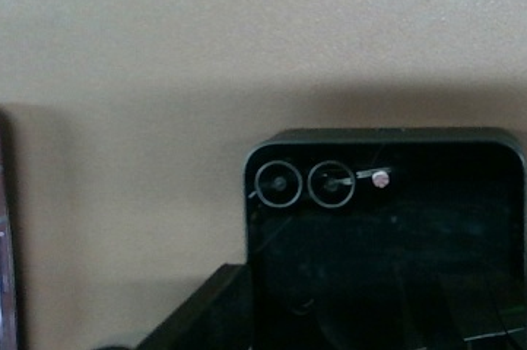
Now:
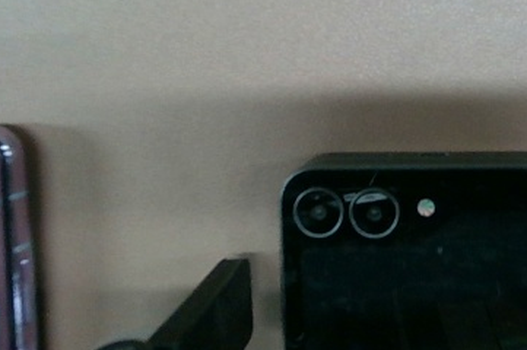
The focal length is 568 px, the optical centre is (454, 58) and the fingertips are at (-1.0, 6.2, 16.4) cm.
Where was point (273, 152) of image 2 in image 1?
[239, 129]
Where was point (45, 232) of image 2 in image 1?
[22, 207]
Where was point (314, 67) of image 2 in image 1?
[277, 48]
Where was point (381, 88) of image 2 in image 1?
[341, 67]
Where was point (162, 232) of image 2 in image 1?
[136, 208]
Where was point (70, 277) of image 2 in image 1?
[47, 252]
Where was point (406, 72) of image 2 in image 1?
[365, 52]
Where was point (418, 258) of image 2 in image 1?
[374, 226]
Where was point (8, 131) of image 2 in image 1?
out of view
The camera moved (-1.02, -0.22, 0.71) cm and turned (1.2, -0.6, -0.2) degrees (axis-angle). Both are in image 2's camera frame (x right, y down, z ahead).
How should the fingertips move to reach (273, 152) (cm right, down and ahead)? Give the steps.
In image 1: (239, 129)
Lens distortion: small
Without the rotation = (239, 129) rotated by (-1.2, 0.6, 0.2) degrees = (245, 140)
Shift in x = 245 - 273 = -28 px
Pixels from centre = 245 - 454 = -209 px
Depth = (focal length * move right - pixels from centre * move ahead) / shift = (568 * (-1.02) - (-209) * 0.71) / (-28) = (-579.36 - (-148.39)) / (-28) = -430.97 / (-28) = 15.4 cm
Right of the camera = (x - centre x) * depth / focal length = (273 - 454) * 15.4 / 568 = -4.9 cm
Down from the camera = (y - centre y) * depth / focal length = (152 - 58) * 15.4 / 568 = 2.5 cm
From the fingertips = (right, down, depth) - fingertips = (-4.9, 2.5, 15.4) - (-1.0, 6.2, 16.4) = (-3.9, -3.7, -1.0) cm
Would closing now pinch that exact spot? no
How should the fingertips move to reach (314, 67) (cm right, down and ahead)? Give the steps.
In image 1: (277, 48)
Lens distortion: small
Without the rotation = (277, 48) rotated by (-1.2, 0.6, 0.2) degrees = (284, 59)
Shift in x = 284 - 314 = -30 px
Pixels from centre = 284 - 454 = -170 px
Depth = (focal length * move right - pixels from centre * move ahead) / shift = (568 * (-1.02) - (-170) * 0.71) / (-30) = (-579.36 - (-120.7)) / (-30) = -458.66 / (-30) = 15.3 cm
Right of the camera = (x - centre x) * depth / focal length = (314 - 454) * 15.3 / 568 = -3.8 cm
Down from the camera = (y - centre y) * depth / focal length = (67 - 58) * 15.3 / 568 = 0.2 cm
From the fingertips = (right, down, depth) - fingertips = (-3.8, 0.2, 15.3) - (-1.0, 6.2, 16.4) = (-2.8, -6.0, -1.1) cm
Would closing now pinch that exact spot? no
